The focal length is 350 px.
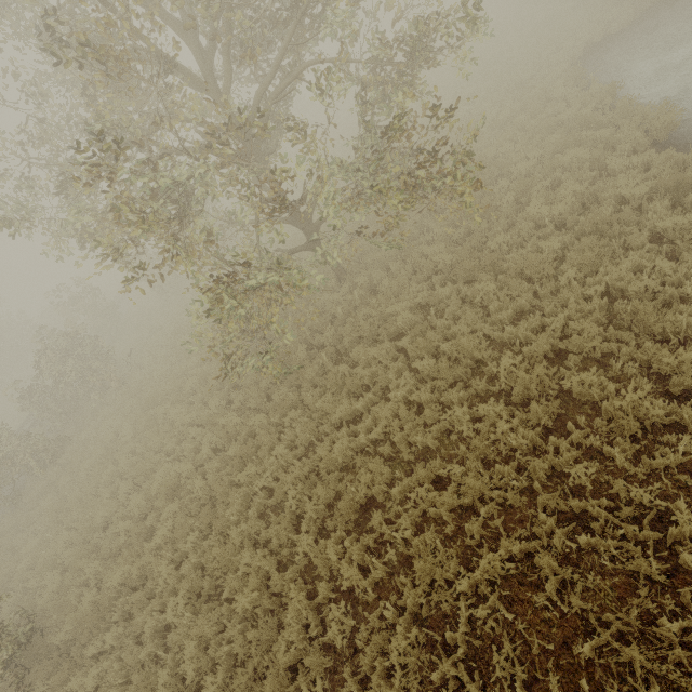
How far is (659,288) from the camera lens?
6164 millimetres

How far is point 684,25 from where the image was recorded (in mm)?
12250

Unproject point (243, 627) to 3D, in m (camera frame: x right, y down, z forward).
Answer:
(-1.86, 5.12, 6.29)

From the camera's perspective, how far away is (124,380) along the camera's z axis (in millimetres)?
17094

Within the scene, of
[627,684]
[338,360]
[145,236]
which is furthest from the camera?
[338,360]

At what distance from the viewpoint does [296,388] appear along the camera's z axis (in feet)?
32.8

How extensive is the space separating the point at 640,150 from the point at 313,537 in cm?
1233

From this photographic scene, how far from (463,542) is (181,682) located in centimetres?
583

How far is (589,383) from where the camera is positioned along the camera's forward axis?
19.5ft

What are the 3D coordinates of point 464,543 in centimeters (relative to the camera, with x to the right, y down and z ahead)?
(188, 313, 548)

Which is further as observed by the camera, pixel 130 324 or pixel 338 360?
pixel 130 324

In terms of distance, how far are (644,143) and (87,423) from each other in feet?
74.6

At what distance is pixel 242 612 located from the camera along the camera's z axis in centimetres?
643

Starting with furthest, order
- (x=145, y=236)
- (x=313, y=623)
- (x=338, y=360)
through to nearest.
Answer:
(x=338, y=360), (x=145, y=236), (x=313, y=623)

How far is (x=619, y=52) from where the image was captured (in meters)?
13.4

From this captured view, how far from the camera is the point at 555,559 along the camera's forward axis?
4617 millimetres

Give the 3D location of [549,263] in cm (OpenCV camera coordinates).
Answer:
(486, -197, 825)

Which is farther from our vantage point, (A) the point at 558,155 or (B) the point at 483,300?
(A) the point at 558,155

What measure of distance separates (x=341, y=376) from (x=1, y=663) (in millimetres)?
9225

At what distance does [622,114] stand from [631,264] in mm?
6496

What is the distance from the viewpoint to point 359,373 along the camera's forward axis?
28.5 feet

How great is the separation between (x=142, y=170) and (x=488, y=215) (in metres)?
9.67

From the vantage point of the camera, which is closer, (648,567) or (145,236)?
(648,567)
